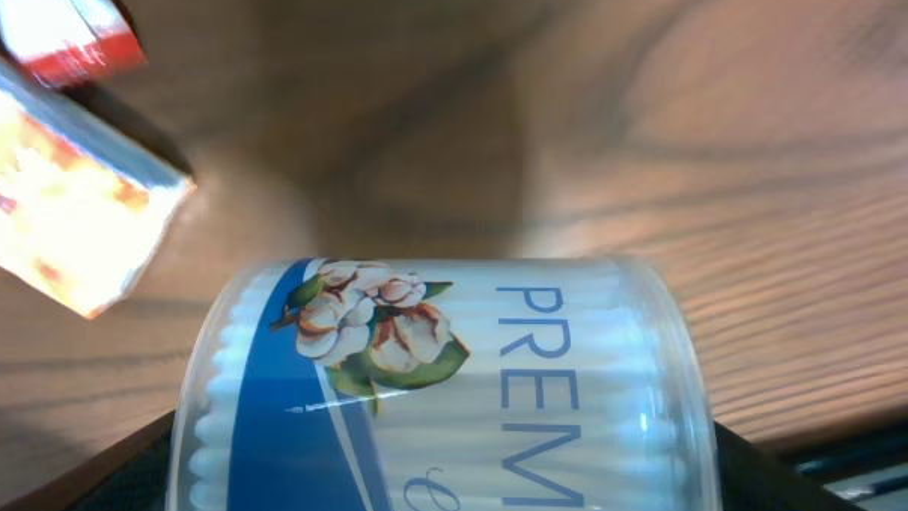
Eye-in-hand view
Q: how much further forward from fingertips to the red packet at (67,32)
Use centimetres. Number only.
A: 9.1
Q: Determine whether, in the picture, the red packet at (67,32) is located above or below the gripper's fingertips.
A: above
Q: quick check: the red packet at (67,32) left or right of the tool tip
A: left
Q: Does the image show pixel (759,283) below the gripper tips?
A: no
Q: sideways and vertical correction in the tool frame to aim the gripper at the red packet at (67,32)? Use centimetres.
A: left by 11.0, up by 6.7
